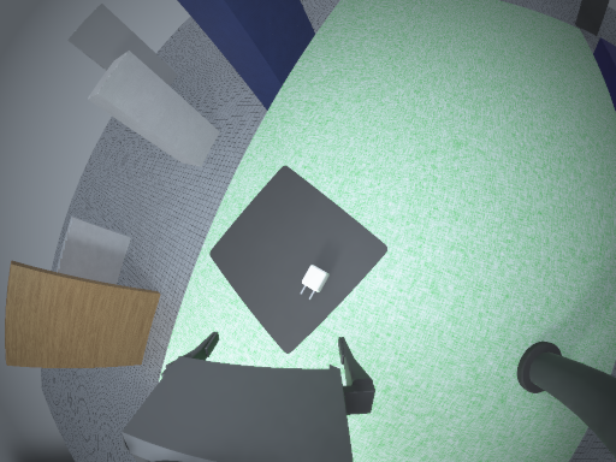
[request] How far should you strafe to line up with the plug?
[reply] 2.8 centimetres right.
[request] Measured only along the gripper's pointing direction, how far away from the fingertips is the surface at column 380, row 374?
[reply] Roughly 18.2 centimetres ahead of the tips.
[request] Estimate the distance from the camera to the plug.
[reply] The depth is 43.4 centimetres.
